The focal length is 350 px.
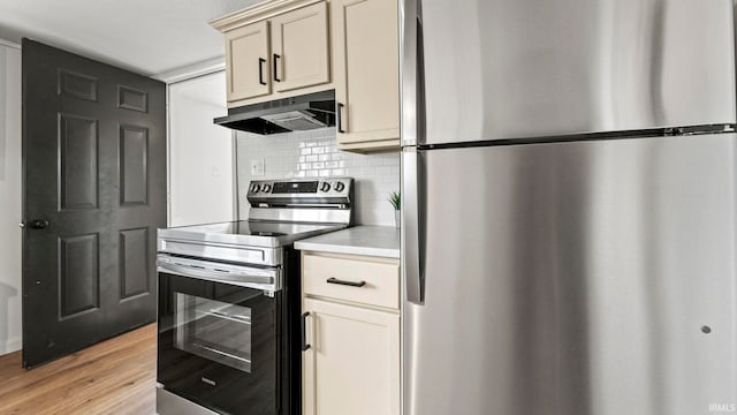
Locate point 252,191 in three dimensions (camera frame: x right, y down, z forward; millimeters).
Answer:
(-788, -106, 2357)

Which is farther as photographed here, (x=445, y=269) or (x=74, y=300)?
(x=74, y=300)

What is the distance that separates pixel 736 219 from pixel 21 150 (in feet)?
11.6

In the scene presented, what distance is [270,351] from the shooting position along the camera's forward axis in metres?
1.43

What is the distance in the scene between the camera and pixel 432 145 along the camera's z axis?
39.3 inches

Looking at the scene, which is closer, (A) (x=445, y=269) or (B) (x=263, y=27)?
(A) (x=445, y=269)

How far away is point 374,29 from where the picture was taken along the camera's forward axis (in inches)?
63.1

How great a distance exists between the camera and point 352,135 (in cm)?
169

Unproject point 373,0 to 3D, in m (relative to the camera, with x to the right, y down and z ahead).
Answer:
(0.02, -0.96, 1.62)

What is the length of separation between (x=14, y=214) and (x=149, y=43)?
1564 millimetres

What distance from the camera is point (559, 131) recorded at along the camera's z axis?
0.86m

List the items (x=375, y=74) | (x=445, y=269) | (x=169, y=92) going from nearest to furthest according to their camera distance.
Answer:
(x=445, y=269), (x=375, y=74), (x=169, y=92)

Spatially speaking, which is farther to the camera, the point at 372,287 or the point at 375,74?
the point at 375,74

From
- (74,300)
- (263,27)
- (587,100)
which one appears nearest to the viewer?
(587,100)

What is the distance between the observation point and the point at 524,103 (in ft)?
2.92

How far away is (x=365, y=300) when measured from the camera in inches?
52.1

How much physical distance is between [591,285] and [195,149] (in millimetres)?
3167

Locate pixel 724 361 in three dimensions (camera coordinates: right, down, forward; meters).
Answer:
(0.77, 0.33, 0.75)

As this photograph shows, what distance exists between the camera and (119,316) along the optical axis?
2723 mm

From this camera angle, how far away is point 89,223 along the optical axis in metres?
2.53

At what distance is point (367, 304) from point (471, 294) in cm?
49

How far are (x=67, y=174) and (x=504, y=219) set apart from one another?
9.46 feet

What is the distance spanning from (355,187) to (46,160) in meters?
2.08
